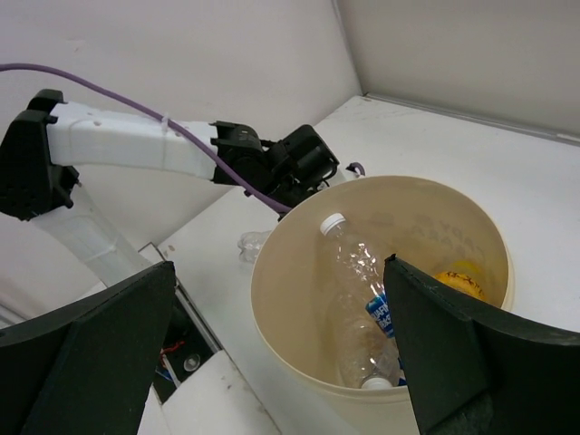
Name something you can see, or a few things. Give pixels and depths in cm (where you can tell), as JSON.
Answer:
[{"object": "clear bottle", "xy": [358, 273]}, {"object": "bin", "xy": [290, 300], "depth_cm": 40.4}]

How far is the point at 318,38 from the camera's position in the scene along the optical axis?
3.084 ft

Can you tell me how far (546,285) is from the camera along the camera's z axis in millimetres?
493

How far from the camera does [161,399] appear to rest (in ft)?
1.903

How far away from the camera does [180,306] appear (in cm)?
70.5

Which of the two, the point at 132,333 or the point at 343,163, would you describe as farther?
the point at 343,163

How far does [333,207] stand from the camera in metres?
0.424

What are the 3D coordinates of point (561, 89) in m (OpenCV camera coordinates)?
(0.497, -0.241, 0.652)

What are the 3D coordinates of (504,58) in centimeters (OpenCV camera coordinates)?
(41.8, -31.8, 69.6)

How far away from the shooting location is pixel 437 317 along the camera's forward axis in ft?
0.305

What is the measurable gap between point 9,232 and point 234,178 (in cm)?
56.1

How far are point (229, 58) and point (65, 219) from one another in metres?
0.554

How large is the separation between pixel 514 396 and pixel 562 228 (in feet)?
2.001

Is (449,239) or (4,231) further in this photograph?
(4,231)

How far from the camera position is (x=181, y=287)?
74.2 cm

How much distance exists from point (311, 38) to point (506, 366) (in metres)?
0.999

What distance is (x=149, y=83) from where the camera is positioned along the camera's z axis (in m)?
0.749

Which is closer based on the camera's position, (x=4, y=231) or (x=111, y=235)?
(x=111, y=235)
